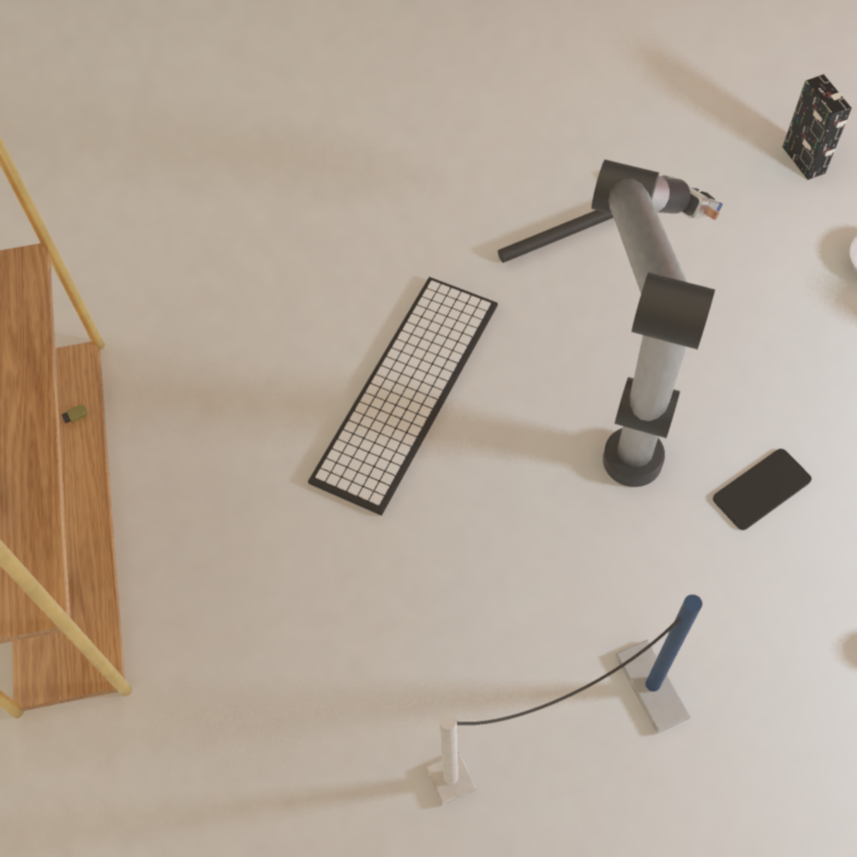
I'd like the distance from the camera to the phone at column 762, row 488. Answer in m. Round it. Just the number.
1.8

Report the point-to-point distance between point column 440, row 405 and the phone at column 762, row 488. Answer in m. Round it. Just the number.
0.5

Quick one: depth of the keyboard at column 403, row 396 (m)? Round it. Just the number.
1.9

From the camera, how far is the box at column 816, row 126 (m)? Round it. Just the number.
2.0

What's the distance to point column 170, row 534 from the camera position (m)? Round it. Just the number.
1.8

